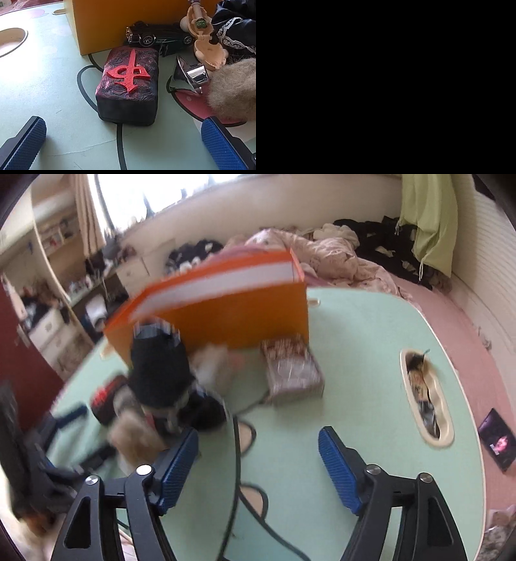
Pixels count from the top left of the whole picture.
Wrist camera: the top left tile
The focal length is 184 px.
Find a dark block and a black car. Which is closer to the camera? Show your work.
Dark block: at (128, 87), depth ≈ 10.8 cm
Black car: at (160, 37), depth ≈ 16.4 cm
Compare the depths: 10.8 < 16.4
Closer to the camera: dark block
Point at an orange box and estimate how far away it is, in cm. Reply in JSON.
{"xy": [139, 9], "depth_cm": 17.3}
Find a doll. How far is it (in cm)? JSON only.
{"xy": [240, 21], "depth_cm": 12.1}
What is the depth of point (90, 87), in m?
0.146
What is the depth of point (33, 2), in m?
0.331
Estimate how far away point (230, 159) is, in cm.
6.9
